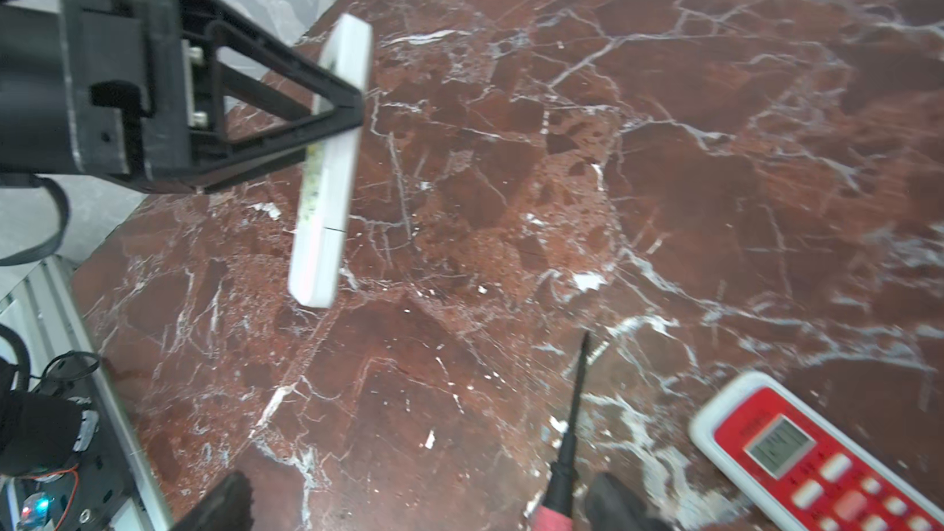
<question>If this image were split down the middle into two tiles, which tile would lack the red remote at (851, 499), left or right?</question>
<answer>left</answer>
<question>The arm sets a ruler down so it separates the screwdriver at (563, 470) from the red remote at (851, 499). Which side of the ruler is the red remote at (851, 499) on in the image, right or left?</question>
<answer>right</answer>
